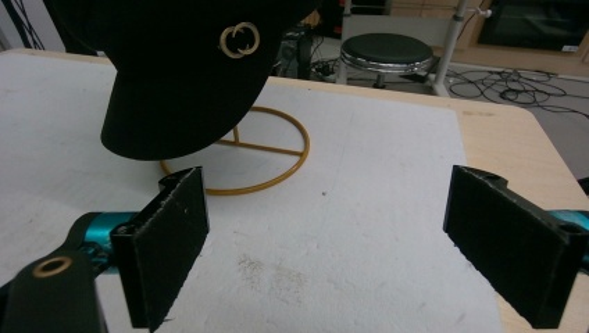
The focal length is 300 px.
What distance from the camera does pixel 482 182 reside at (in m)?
0.08

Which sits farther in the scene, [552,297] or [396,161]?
[396,161]

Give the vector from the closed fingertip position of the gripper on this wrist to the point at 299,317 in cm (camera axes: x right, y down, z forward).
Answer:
(-0.6, 8.7, 7.3)

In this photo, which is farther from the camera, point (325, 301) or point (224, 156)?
point (224, 156)

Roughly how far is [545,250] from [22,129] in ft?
1.57

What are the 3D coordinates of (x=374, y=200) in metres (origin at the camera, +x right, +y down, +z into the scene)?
(0.070, 0.030, 0.263)

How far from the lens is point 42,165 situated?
11.93 inches

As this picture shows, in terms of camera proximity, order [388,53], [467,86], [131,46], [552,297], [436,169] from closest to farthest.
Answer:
[552,297] < [131,46] < [436,169] < [388,53] < [467,86]

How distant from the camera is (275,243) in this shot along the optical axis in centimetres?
22.8

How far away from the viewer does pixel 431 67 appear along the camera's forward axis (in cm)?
191.0

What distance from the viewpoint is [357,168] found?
11.67 inches

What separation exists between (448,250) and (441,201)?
2.02 inches

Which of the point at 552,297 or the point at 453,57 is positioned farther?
the point at 453,57

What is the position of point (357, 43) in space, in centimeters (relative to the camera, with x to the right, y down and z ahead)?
(22.8, -44.0, 108.2)

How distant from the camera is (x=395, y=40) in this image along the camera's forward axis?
3.636 feet

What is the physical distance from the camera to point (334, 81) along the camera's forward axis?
6.435 feet

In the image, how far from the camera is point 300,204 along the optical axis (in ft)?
0.85

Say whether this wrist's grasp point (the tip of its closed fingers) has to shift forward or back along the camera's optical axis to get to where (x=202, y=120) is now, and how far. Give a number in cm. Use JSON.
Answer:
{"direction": "forward", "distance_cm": 7.8}

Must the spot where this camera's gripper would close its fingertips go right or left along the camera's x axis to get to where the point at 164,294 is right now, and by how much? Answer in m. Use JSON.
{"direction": "left", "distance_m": 0.039}

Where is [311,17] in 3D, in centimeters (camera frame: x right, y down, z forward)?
(14.8, -124.3, 251.2)

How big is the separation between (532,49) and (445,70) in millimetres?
858

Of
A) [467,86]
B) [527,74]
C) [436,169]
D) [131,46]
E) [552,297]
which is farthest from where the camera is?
[527,74]

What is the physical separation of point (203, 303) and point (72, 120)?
31.7cm

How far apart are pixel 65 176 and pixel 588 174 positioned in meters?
1.73

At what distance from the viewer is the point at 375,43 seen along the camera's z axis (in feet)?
3.55

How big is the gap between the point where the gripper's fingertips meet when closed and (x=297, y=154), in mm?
202

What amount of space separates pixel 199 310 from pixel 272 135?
0.20 metres
